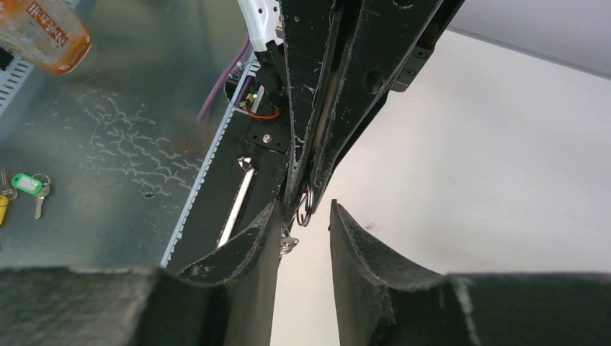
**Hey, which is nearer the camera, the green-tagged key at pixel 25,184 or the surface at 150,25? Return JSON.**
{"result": "green-tagged key at pixel 25,184"}

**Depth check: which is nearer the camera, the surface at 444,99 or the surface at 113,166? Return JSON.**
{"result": "surface at 113,166"}

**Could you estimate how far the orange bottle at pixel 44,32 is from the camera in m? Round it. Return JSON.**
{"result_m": 0.44}

